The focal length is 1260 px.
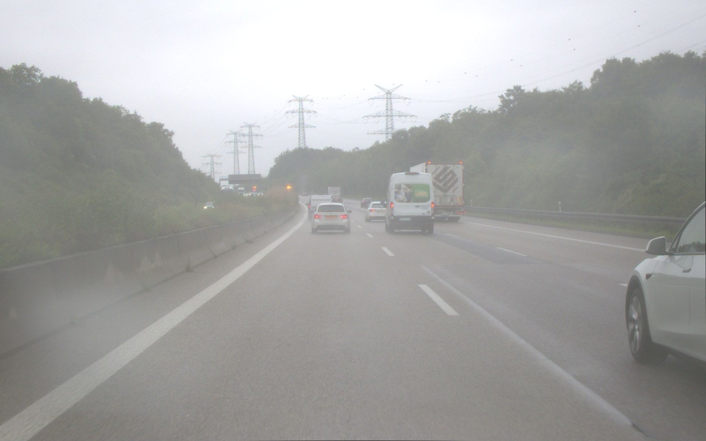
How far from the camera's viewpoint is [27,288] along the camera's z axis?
43.0ft

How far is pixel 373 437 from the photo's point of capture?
8198 millimetres

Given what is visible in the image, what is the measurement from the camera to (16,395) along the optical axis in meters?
9.91

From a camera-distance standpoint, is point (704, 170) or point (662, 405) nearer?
point (662, 405)

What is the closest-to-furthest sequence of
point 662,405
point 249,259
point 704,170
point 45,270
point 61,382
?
point 662,405
point 61,382
point 45,270
point 249,259
point 704,170

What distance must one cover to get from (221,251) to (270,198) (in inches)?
1191

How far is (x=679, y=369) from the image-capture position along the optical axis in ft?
34.1

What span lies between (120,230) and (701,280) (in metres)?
10.4

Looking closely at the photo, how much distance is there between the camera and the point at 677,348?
10.5 meters

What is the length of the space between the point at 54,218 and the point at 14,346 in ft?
18.2

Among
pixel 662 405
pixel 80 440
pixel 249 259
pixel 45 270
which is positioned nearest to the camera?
pixel 80 440

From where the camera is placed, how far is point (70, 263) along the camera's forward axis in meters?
15.2

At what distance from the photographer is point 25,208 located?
17.0 metres

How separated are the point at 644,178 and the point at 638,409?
2499 inches

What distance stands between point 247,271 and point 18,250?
44.3 feet

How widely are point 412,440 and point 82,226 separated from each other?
1032 centimetres

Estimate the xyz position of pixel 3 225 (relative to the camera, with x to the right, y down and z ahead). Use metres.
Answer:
(-4.55, 0.12, 16.53)

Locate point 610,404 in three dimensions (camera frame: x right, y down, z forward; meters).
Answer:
(1.94, 1.40, 9.40)

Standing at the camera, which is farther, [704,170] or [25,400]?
[704,170]

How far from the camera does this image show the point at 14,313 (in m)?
12.6

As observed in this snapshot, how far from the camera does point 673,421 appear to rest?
879 centimetres

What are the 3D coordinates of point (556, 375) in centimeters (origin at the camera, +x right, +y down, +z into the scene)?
(179, 138, 1095)

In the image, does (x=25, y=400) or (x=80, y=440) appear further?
(x=25, y=400)
